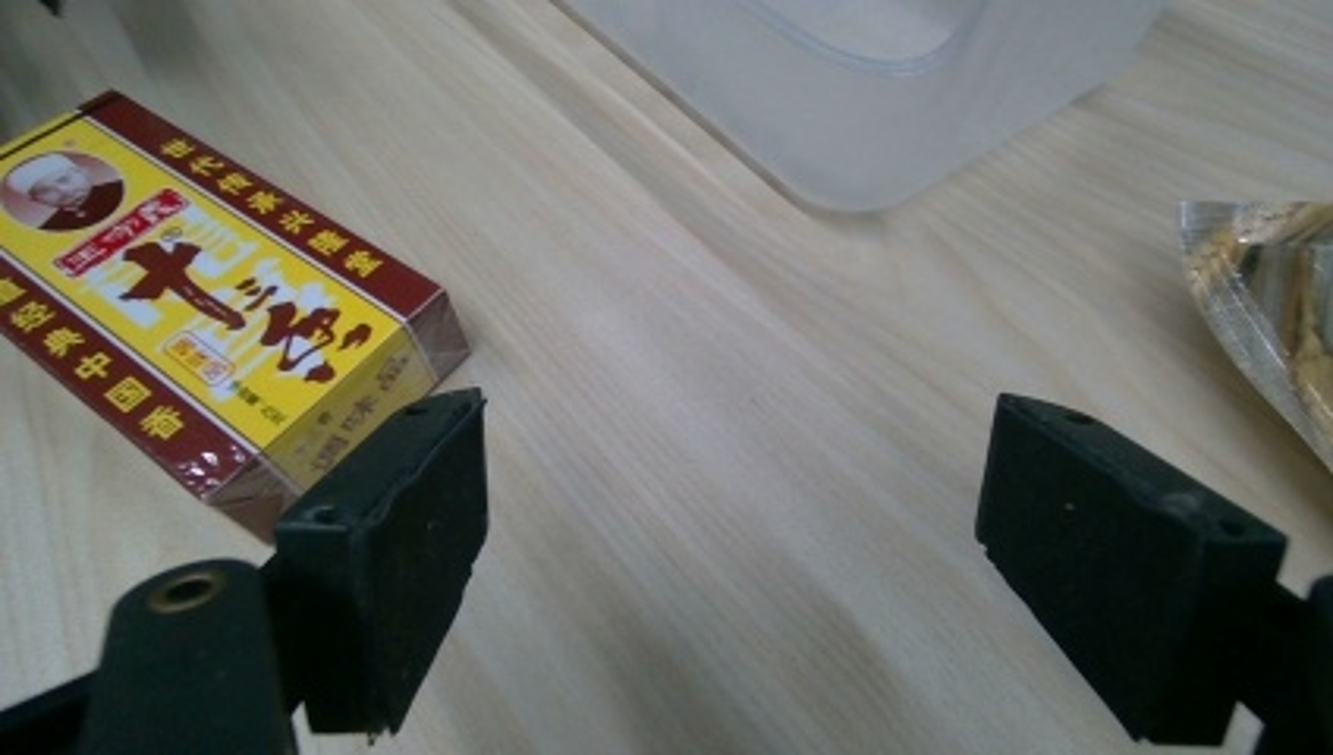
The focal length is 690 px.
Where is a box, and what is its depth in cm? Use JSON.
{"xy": [237, 331], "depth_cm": 13.4}
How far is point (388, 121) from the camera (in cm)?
20.9
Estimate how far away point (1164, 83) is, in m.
0.222
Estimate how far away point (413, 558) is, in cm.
7.2
